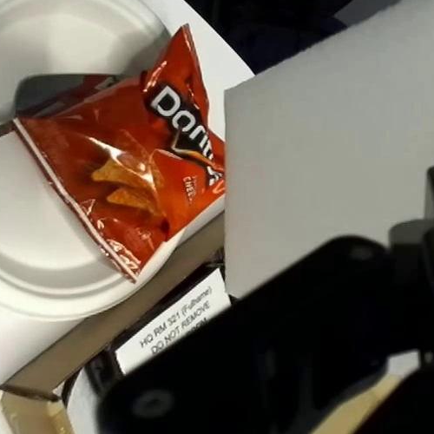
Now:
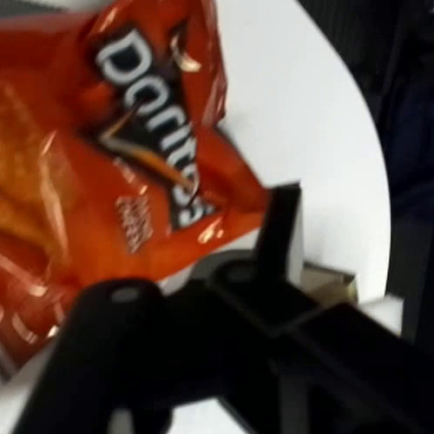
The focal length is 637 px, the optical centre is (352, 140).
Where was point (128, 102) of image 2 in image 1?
[175, 126]
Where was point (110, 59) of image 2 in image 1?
[159, 104]
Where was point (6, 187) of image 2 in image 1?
[128, 184]
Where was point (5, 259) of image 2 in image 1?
[124, 221]
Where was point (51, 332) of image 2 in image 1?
[152, 254]
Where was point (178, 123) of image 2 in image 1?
[203, 133]
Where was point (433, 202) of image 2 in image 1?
hidden
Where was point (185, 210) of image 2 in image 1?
[211, 177]
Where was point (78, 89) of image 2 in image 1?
[149, 124]
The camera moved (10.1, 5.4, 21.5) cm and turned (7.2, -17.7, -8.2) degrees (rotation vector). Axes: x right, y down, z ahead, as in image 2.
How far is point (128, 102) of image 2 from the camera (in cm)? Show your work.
Same point in image 1: (175, 126)
Lens distortion: small
Without the rotation = (175, 126) rotated by (-7.2, 17.7, 8.2) degrees = (373, 195)
Shift in x = 373 − 128 = 245 px
Pixels from centre = 373 − 352 = 21 px
Depth = (focal length × move right − pixels from centre × move ahead) ÷ shift = (637 × 10.1 − 21 × 21.5) ÷ 245 = (6433.7 − 451.5) ÷ 245 = 5982.2 ÷ 245 = 24.4 cm
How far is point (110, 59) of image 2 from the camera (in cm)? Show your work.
Same point in image 1: (159, 104)
Lens distortion: small
Without the rotation = (159, 104) rotated by (-7.2, 17.7, 8.2) degrees = (362, 172)
Shift in x = 362 − 110 = 252 px
Pixels from centre = 362 − 352 = 10 px
Depth = (focal length × move right − pixels from centre × move ahead) ÷ shift = (637 × 10.1 − 10 × 21.5) ÷ 252 = (6433.7 − 215) ÷ 252 = 6218.7 ÷ 252 = 24.7 cm
